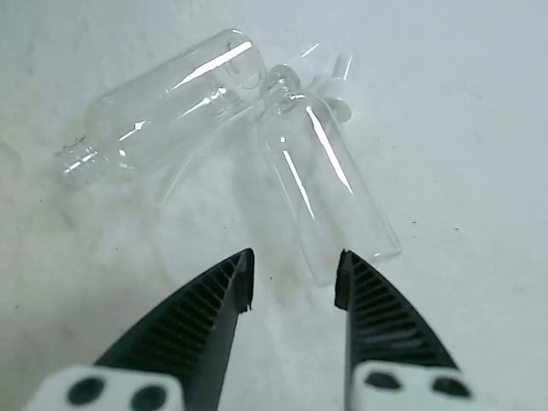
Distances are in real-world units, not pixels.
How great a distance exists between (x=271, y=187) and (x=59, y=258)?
0.11m

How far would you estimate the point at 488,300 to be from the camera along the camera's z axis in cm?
20.8

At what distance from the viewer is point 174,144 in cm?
21.4

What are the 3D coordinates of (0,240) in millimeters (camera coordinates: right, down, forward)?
(-127, 15, 174)

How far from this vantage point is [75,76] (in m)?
0.22

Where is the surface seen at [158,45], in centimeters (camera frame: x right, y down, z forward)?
(-7.9, -10.2, 24.7)

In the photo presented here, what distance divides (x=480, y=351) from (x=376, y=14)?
9.94 inches

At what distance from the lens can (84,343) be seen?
6.33 inches

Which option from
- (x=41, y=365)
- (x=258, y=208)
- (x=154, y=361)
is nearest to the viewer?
(x=154, y=361)

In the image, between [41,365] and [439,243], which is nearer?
[41,365]

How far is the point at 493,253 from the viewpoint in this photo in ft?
0.73

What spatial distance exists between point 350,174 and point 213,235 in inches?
3.50

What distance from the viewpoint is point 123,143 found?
208 millimetres

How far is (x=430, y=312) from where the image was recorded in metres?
0.20

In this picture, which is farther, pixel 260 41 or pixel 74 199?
pixel 260 41

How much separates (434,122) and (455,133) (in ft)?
0.05

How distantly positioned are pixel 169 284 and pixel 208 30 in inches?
6.95

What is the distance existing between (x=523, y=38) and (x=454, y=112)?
133mm

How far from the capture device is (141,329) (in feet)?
0.30

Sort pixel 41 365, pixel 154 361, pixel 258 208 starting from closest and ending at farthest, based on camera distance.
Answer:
pixel 154 361
pixel 41 365
pixel 258 208

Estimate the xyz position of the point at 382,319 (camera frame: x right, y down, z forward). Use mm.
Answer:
(25, 29, 98)

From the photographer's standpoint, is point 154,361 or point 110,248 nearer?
point 154,361

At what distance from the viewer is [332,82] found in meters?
0.24
